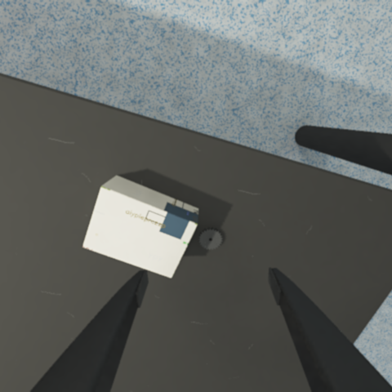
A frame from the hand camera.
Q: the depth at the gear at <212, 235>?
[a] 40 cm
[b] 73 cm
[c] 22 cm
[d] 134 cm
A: a
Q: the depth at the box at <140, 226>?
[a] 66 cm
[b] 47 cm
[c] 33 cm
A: c
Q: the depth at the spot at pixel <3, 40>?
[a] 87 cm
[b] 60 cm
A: a
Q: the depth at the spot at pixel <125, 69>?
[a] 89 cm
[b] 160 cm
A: a
